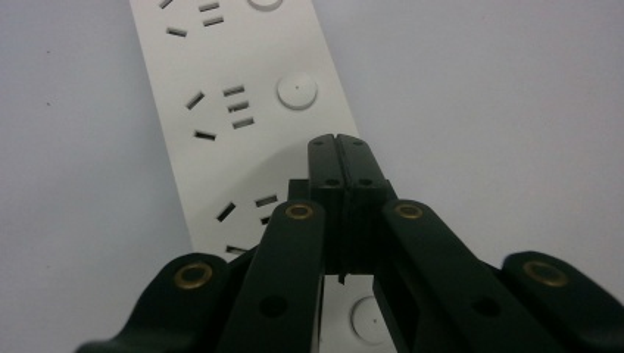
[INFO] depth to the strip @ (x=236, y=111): 12 cm
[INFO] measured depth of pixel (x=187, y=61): 12 cm
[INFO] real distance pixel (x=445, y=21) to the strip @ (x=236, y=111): 12 cm
